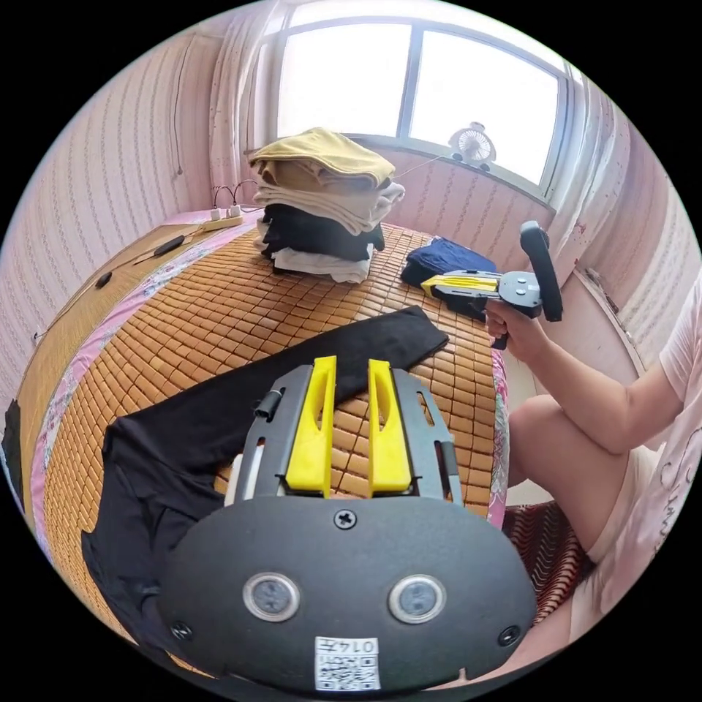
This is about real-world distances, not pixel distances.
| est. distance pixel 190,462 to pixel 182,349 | 21.2 cm |
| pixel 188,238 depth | 63.2 cm |
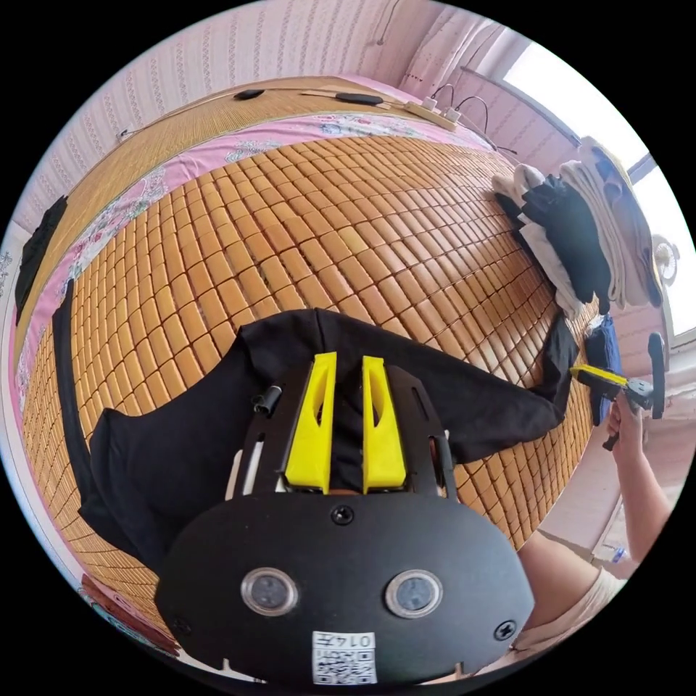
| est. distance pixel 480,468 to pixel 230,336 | 30.7 cm |
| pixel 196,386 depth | 15.5 cm |
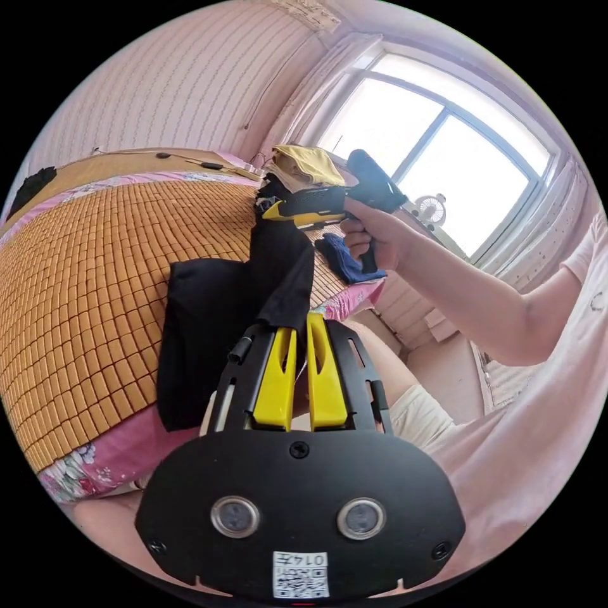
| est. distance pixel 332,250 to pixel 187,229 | 55.9 cm |
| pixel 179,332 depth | 25.8 cm |
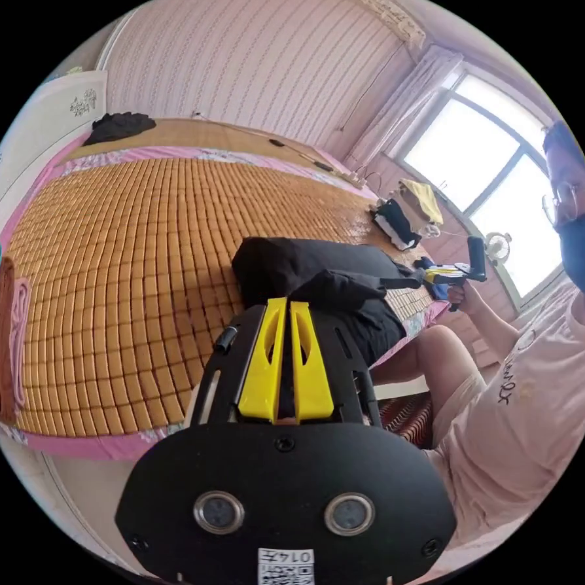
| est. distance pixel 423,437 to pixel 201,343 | 54.4 cm |
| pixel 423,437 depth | 29.7 cm |
